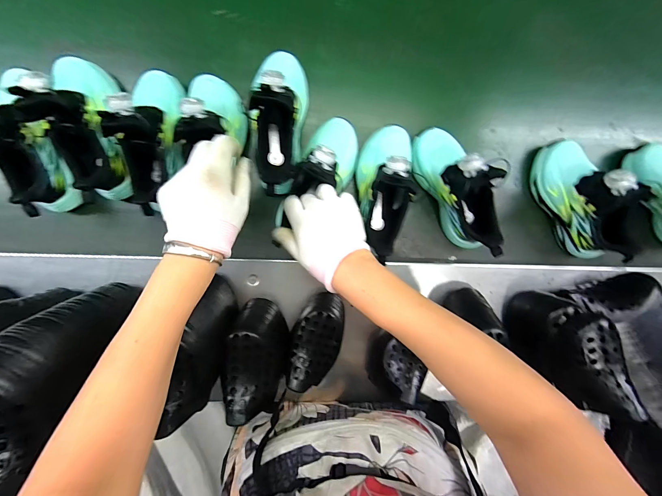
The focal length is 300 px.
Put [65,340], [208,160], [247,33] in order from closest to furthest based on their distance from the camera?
1. [208,160]
2. [65,340]
3. [247,33]

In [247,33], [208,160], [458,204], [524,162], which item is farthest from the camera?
[524,162]

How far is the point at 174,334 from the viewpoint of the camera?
27.5 centimetres

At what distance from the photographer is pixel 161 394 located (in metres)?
0.27

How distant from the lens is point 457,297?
1.563 ft

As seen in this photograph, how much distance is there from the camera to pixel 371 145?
448mm

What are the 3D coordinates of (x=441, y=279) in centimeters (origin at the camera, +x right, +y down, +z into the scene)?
(19.6, 5.7, 52.9)

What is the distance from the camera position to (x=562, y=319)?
41.5 centimetres

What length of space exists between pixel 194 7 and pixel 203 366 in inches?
20.82

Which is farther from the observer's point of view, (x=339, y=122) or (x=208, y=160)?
(x=339, y=122)

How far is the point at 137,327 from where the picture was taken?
25.6 cm

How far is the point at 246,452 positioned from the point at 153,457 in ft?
1.01

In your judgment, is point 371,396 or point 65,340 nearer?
point 65,340

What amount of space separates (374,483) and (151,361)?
0.23m

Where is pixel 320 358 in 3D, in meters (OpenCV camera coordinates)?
(-0.014, 0.157, 0.422)

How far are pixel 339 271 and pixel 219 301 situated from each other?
24.4cm

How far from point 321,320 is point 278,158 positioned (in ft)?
0.82

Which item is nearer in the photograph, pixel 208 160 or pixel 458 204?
pixel 208 160

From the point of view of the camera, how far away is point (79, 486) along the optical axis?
206 millimetres

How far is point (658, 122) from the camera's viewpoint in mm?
489

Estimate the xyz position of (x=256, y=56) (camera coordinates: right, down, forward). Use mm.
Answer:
(-117, -300, 464)

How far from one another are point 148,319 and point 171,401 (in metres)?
0.14

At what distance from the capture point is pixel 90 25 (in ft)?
1.49
